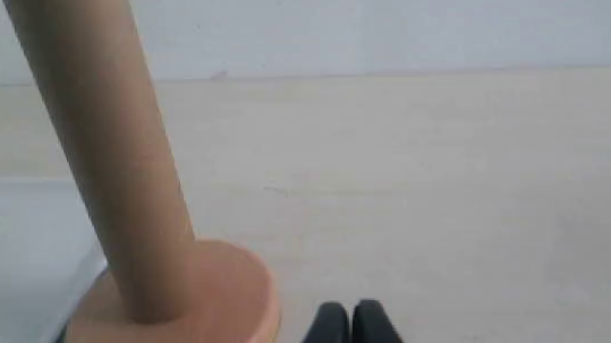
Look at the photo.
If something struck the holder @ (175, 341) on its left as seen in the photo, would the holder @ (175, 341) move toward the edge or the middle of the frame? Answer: the middle
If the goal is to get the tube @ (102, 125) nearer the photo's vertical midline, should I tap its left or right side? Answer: left
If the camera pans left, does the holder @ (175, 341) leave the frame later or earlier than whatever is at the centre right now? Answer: later
